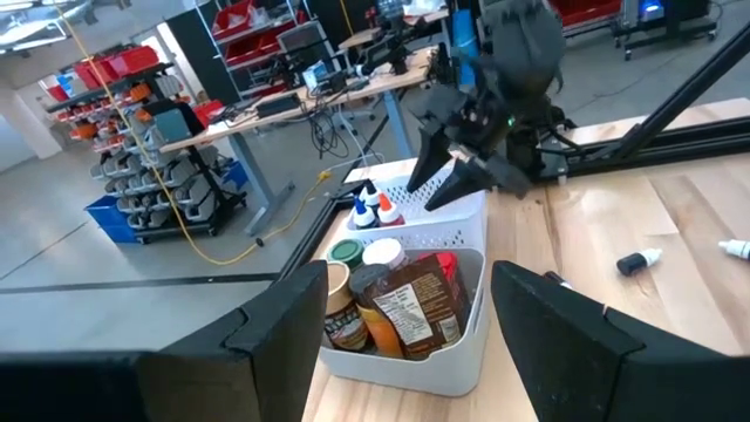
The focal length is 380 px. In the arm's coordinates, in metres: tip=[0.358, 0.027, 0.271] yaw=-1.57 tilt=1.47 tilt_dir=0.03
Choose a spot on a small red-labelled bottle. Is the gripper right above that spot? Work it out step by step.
Small red-labelled bottle: at (389, 216)
Spot straight below the gripper: below the image
Error right in the image ~ -0.045 m
Error up in the image ~ 0.368 m
Image right, in the arm's axes = (cos(yaw), sin(yaw)) = (cos(-1.57), sin(-1.57)) = (0.001, -1.000)
Image up, in the arm's axes = (-sin(yaw), cos(yaw)) = (1.000, 0.001)
Move = error right * image right + error up * image up = -0.045 * (0.001, -1.000) + 0.368 * (1.000, 0.001) = (0.368, 0.045) m
New position = tip + move = (0.358, 0.027) + (0.368, 0.045) = (0.726, 0.072) m
Distance to move = sqrt(0.368**2 + 0.045**2) = 0.371 m
Lined up (within 0.02 m)? 0.371 >= 0.02, so no
